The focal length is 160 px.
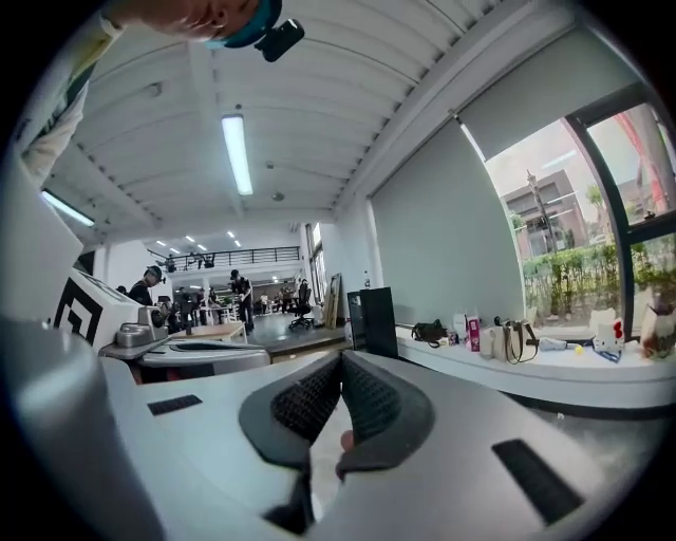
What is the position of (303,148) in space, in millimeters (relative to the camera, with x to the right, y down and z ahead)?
(-481, -1530, 1662)

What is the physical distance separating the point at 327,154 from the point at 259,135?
34.75 inches

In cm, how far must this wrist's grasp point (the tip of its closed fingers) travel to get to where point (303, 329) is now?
348.1

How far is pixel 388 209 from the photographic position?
208.0cm

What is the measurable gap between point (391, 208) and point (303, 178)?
1.373 metres

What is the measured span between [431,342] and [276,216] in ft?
10.159

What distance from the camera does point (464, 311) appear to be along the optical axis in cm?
127.3

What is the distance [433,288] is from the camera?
158.1 centimetres

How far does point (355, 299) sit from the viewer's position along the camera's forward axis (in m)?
1.752

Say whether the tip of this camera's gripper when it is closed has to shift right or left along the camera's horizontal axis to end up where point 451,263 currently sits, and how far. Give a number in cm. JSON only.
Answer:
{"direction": "right", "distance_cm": 106.1}

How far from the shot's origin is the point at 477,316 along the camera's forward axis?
1.152 meters

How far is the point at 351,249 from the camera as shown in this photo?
9.198 ft

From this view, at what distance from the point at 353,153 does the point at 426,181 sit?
1.051 meters

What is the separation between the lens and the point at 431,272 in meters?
1.591

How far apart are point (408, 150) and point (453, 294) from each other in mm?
1631

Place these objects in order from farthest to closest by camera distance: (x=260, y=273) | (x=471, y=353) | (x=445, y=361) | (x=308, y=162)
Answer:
(x=260, y=273) → (x=308, y=162) → (x=445, y=361) → (x=471, y=353)

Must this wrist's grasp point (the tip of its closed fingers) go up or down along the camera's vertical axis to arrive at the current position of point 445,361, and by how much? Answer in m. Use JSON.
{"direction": "down", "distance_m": 0.814}

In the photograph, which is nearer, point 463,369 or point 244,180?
point 463,369

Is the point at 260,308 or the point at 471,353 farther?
the point at 260,308

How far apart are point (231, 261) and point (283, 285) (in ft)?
5.319

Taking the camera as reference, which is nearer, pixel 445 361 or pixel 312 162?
pixel 445 361

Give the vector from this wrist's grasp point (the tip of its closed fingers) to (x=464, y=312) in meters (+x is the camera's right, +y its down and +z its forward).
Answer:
(1.153, 0.326, 1.166)

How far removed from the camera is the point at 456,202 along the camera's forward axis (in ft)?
4.036

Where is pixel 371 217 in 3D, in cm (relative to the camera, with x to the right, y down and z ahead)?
(44.7, -85.5, 239.3)

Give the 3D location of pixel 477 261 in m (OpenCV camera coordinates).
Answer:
(1.169, -0.091, 1.139)

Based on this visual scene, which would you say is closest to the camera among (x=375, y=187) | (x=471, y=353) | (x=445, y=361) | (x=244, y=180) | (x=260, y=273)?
(x=471, y=353)

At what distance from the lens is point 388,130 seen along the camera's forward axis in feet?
4.697
